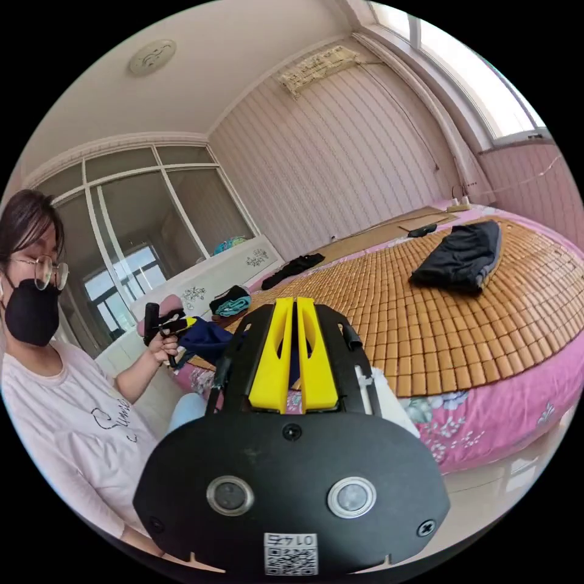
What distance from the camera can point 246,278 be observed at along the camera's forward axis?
1.886 meters

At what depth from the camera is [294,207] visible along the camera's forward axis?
200.1 centimetres

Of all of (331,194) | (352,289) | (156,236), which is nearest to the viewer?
(352,289)

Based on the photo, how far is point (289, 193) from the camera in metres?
1.918

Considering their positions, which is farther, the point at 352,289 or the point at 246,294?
the point at 246,294

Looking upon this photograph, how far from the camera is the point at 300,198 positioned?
1.905 metres

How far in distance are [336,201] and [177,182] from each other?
1962 mm

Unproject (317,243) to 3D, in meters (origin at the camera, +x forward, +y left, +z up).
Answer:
(2.132, -0.332, 0.695)

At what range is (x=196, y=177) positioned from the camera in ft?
5.809

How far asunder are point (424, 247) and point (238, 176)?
2.473 m

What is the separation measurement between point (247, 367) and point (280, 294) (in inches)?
41.80

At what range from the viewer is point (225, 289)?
65.07 inches

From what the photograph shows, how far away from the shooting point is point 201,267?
153.9cm

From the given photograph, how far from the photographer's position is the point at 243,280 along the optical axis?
185.6 centimetres

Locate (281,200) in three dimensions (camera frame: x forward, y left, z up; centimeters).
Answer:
(201.0, 13.2, 124.7)

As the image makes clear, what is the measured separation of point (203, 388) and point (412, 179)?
7.726 feet

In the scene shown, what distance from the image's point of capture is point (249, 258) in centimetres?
201.1

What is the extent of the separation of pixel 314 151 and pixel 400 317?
6.804ft

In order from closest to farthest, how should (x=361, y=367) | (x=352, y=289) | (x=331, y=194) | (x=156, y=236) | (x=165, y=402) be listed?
(x=361, y=367)
(x=352, y=289)
(x=165, y=402)
(x=156, y=236)
(x=331, y=194)

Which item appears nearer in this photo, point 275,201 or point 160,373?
point 160,373

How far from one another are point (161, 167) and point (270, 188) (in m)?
1.419

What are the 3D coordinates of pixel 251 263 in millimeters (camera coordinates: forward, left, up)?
(2017, 494, 410)

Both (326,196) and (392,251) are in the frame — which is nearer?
(392,251)
